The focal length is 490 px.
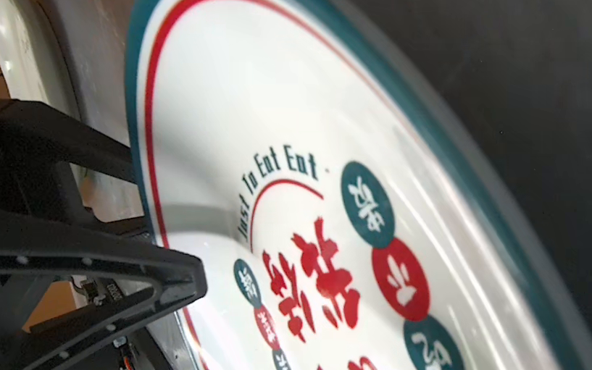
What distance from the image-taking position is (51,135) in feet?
0.675

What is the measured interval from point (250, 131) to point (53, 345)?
0.335ft

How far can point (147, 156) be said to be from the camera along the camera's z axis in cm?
19.9

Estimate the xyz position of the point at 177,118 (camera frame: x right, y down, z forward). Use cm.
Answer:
(-3.6, -2.0, 17.1)

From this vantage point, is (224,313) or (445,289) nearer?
(445,289)

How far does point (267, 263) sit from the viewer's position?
169mm

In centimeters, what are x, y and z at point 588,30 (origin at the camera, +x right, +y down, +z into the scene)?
(4.5, -2.3, 6.9)

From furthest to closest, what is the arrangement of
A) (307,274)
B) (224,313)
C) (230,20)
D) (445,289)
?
(224,313) → (307,274) → (230,20) → (445,289)

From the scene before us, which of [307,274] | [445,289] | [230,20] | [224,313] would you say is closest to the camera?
[445,289]

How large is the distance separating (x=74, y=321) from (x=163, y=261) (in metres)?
0.042

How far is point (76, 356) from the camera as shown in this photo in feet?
0.608

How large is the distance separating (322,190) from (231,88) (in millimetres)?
37

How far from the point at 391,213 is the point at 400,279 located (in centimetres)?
1.6

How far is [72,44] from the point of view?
376 millimetres

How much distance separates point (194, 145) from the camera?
173mm

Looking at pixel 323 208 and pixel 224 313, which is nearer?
pixel 323 208

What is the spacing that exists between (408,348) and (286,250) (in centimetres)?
5.4

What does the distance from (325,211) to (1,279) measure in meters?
0.119

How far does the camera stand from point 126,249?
0.561ft

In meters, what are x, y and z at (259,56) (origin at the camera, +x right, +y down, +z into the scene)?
(-0.007, -0.028, 0.120)

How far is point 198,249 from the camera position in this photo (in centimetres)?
20.9

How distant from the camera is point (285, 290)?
0.165 meters

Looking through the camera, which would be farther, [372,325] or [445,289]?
[372,325]
